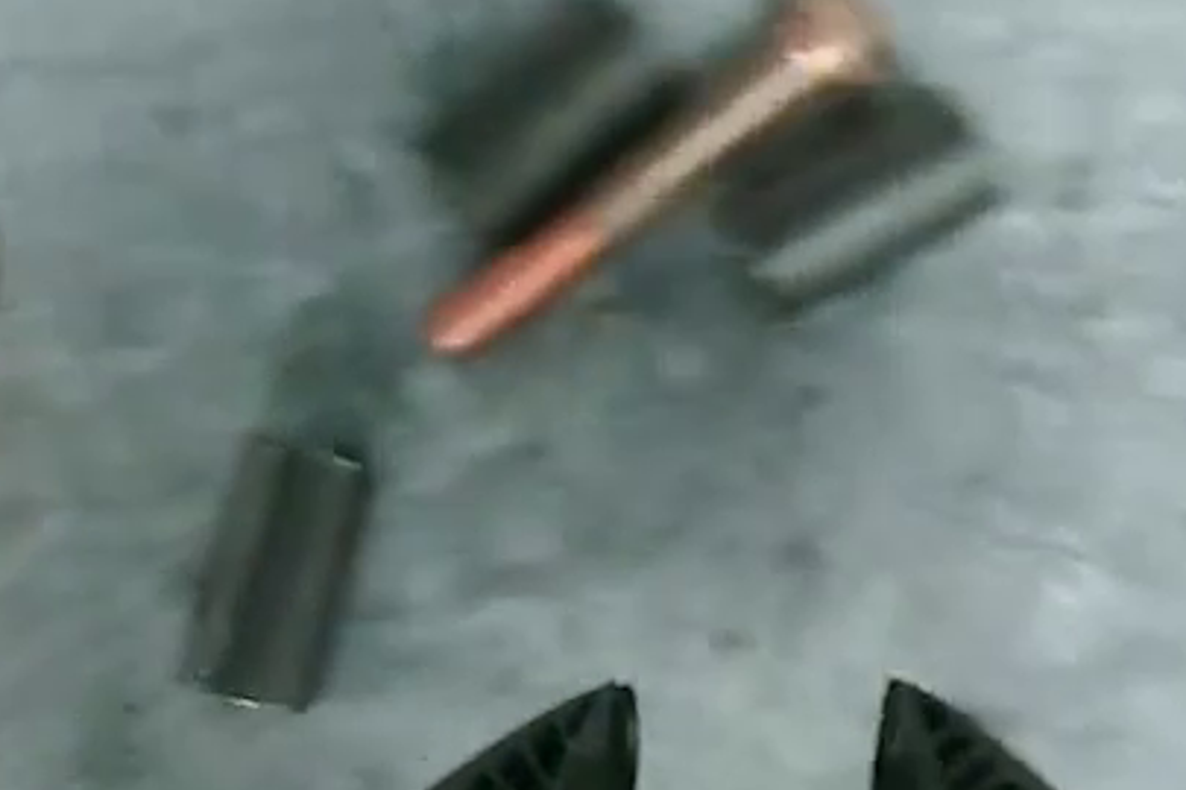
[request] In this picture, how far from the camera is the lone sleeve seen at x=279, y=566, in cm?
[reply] 17.3 centimeters
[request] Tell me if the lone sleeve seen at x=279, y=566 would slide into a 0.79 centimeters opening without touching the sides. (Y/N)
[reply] N
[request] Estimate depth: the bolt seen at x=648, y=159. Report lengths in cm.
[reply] 17.7 centimeters
